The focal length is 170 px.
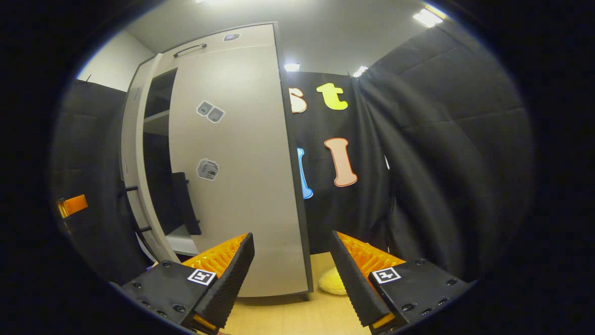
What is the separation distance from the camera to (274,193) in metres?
0.29

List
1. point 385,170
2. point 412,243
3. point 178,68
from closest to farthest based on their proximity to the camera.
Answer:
1. point 178,68
2. point 412,243
3. point 385,170

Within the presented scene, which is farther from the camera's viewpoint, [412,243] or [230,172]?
[412,243]

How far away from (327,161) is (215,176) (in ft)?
2.17

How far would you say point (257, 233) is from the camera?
0.956 ft

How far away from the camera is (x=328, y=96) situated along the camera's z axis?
954 mm

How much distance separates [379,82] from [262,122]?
3.148 feet

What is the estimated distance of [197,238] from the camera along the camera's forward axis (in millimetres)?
264

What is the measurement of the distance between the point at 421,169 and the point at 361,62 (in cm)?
101.9

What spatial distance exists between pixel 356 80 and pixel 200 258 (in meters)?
1.38

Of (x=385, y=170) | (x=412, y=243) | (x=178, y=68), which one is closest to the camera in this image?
(x=178, y=68)

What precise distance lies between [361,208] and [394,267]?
0.91 meters

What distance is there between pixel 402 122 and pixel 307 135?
55.6 cm

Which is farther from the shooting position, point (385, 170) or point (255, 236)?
point (385, 170)

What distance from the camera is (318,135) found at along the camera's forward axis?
34.26 inches

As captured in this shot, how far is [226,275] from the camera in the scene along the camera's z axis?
69 mm

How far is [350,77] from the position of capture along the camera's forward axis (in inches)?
41.01

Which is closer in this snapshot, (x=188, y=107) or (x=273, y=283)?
(x=188, y=107)

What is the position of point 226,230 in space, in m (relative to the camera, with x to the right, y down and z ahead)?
(-0.142, 0.145, 0.277)

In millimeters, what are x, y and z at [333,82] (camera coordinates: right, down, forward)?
(269, -703, 996)

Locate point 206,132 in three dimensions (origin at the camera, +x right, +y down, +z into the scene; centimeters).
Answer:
(-17.1, -7.6, 26.0)

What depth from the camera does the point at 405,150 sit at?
2.448ft

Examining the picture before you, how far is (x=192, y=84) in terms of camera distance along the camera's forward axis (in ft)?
0.82
